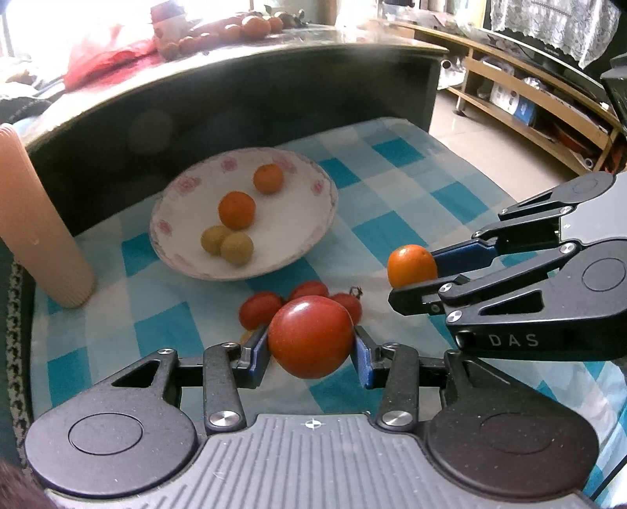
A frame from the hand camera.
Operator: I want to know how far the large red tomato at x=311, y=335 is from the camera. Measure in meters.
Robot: 0.125
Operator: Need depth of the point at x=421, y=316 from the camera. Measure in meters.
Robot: 0.224
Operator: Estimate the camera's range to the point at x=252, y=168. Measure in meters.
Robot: 0.318
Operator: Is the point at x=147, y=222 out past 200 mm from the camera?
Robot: Yep
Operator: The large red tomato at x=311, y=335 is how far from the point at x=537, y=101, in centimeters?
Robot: 124.0
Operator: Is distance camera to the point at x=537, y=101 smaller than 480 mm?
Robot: Nope
